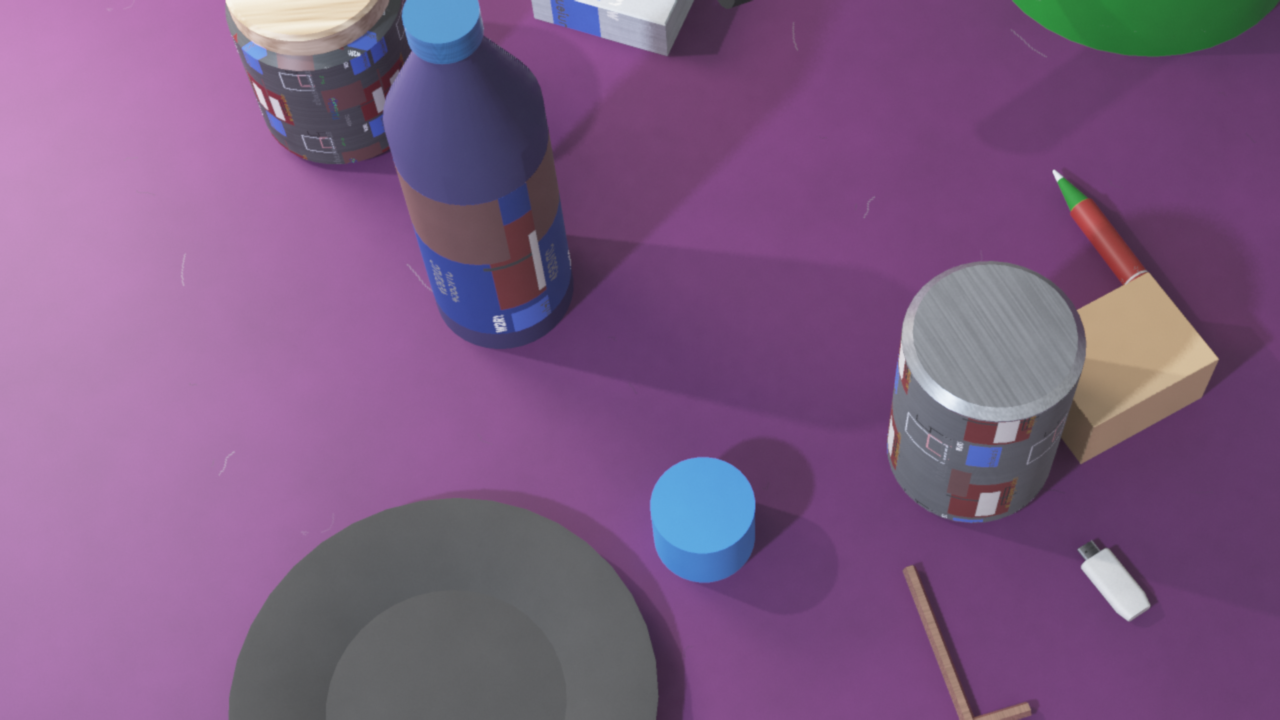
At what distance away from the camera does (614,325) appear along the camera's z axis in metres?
0.908

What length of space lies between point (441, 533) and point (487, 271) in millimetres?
118

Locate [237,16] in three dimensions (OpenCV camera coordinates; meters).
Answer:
(-0.185, -0.158, 0.879)

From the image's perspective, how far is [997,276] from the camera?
2.570 feet

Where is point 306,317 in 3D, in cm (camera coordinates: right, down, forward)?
(-16.0, -2.0, 92.0)

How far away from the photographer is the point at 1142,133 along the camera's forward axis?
943mm

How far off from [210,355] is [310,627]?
155 millimetres

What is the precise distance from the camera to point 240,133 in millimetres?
973

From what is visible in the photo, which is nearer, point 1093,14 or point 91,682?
point 91,682

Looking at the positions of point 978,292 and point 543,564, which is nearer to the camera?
point 978,292

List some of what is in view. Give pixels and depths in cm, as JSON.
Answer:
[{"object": "plug", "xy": [1113, 581], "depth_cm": 82.8}, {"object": "cylinder", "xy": [703, 519], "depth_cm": 82.2}]

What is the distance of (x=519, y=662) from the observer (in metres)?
0.828

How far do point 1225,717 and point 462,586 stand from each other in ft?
1.086

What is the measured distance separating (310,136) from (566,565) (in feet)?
0.840

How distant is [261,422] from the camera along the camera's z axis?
0.894m

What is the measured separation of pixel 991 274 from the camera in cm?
78.4

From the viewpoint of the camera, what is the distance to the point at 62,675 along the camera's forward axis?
84.0 centimetres
